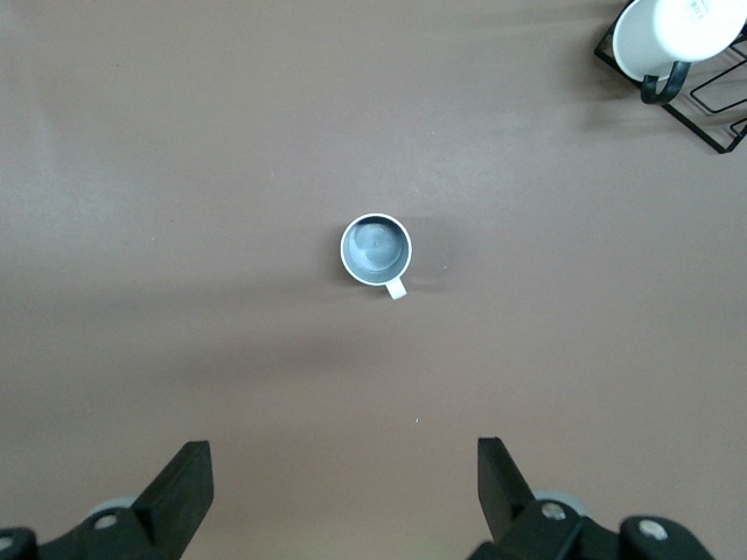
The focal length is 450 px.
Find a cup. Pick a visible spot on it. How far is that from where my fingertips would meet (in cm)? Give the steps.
Where the fingertips would meet: at (346, 446), depth ≈ 16.4 cm
Cup: at (375, 245), depth ≈ 60.7 cm
Ahead = object depth - fingertip depth = 60.7 - 16.4 = 44.3 cm
Right of the fingertips ≈ 0.9 cm
Down from the fingertips ≈ -10.8 cm
Distance = √(ahead² + right² + down²) = √(44.3² + 0.9² + (-10.8)²) = 45.6 cm
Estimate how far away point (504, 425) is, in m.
0.652
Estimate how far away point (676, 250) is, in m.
0.614
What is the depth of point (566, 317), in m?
0.629
